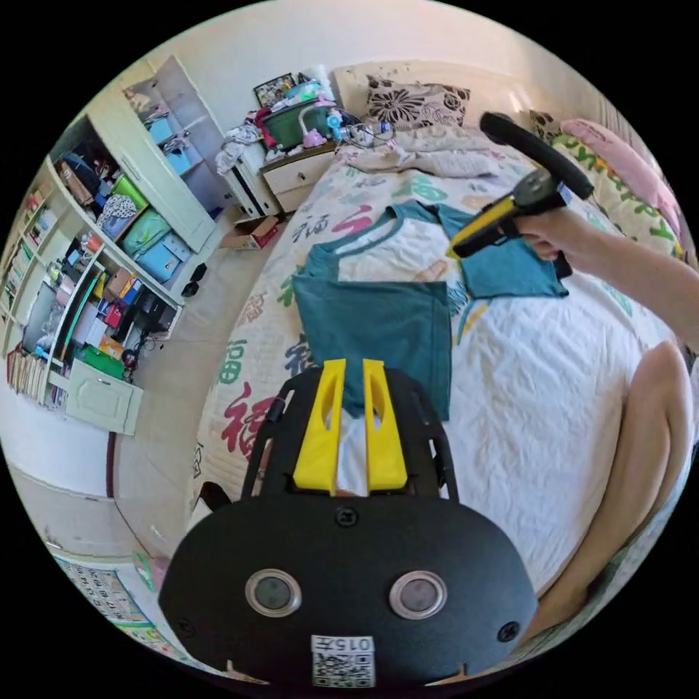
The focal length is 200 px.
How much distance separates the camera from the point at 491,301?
0.849ft

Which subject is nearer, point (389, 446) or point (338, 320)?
point (389, 446)

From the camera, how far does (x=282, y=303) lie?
14.26 inches

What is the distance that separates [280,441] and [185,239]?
6.851ft

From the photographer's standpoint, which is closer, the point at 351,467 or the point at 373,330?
the point at 351,467

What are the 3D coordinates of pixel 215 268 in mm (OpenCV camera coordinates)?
(-1169, -751, 1425)

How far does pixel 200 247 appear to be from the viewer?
1407 millimetres

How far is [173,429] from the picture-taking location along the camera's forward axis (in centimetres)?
90.1

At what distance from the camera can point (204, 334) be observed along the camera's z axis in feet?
3.665

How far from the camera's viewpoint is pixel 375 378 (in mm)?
105

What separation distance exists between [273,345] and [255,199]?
61.55 inches

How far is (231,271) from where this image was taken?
1316mm

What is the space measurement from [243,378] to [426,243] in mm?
403

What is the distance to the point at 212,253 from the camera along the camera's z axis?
1.559 meters

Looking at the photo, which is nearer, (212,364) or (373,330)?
(373,330)

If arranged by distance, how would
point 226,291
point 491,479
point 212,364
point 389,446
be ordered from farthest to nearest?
1. point 226,291
2. point 212,364
3. point 491,479
4. point 389,446

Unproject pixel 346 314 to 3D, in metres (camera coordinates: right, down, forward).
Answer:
(-0.008, -0.061, 0.298)

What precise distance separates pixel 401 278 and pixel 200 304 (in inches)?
62.11

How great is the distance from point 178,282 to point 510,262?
2.103 m

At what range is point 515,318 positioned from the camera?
235 mm

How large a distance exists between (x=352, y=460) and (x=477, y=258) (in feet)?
1.212

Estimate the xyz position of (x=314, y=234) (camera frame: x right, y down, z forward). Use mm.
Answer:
(-87, -291, 433)

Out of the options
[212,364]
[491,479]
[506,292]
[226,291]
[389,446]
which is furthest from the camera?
[226,291]
